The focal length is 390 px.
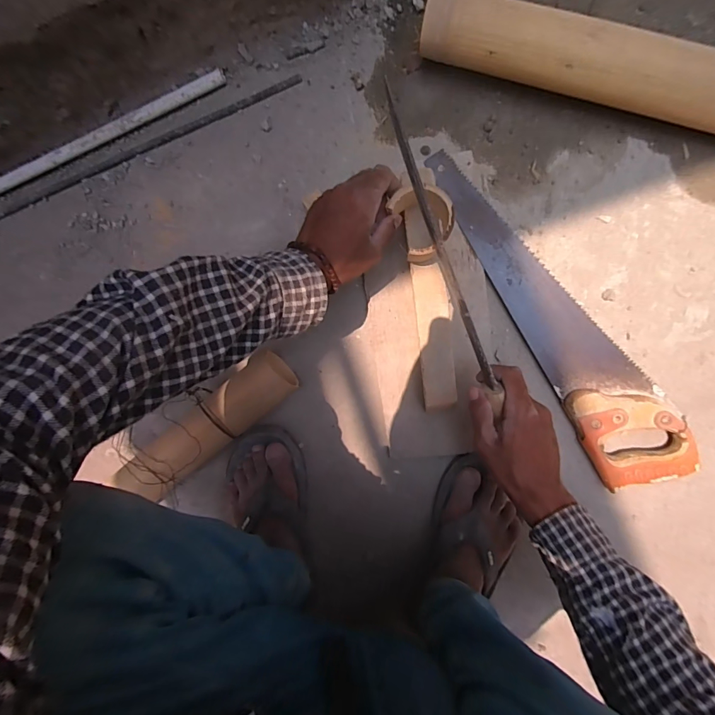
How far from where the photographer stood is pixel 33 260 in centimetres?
57.5

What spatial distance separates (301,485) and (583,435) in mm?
378

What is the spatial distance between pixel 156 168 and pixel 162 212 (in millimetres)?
59

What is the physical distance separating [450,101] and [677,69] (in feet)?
0.767

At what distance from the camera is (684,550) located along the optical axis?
0.516m

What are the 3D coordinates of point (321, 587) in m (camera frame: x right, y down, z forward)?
(-0.051, 0.321, 0.548)

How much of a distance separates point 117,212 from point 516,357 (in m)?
0.588

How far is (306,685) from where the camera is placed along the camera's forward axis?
1.106 ft

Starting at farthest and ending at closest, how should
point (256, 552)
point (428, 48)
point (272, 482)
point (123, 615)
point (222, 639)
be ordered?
1. point (272, 482)
2. point (428, 48)
3. point (256, 552)
4. point (222, 639)
5. point (123, 615)

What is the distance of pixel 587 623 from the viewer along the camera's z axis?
332mm

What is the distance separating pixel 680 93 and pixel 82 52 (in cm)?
64.4

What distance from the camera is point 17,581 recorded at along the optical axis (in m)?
0.151

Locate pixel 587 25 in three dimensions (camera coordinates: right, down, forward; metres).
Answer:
(0.234, -0.338, 0.399)

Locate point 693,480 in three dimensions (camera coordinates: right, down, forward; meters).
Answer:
(0.434, 0.159, 0.506)

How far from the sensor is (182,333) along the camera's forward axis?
0.821 ft

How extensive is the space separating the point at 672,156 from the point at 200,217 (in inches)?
23.80

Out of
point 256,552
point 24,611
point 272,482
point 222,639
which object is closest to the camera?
point 24,611

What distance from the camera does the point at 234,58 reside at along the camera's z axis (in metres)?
0.503

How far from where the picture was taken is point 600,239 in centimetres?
49.0

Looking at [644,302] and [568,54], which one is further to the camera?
[644,302]

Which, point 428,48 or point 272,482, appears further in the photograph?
point 272,482

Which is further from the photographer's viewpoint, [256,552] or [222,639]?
[256,552]

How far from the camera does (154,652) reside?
0.735 ft
